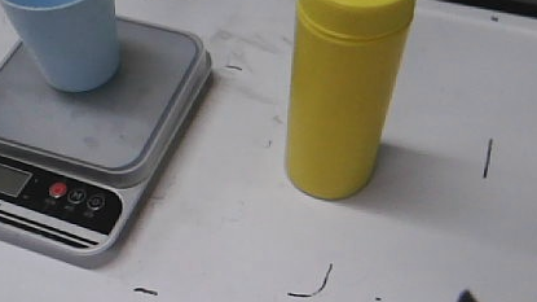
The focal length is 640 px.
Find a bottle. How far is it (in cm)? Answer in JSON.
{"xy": [340, 78], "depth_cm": 35.1}
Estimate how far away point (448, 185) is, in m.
0.453
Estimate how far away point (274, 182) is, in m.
0.457
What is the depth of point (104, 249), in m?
0.405
